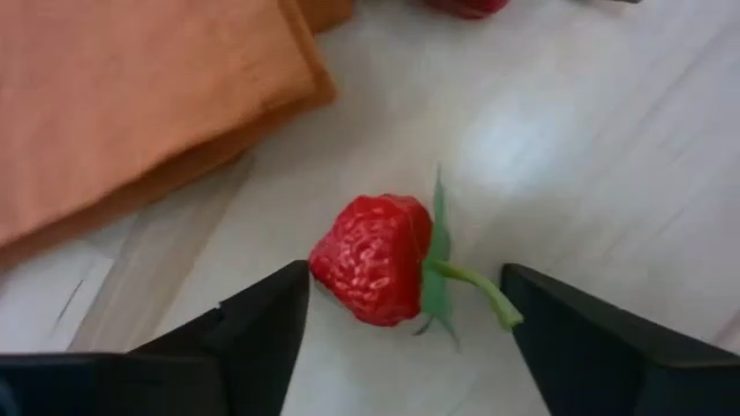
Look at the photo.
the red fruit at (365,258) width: 1.1 inches
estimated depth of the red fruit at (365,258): 3.6 inches
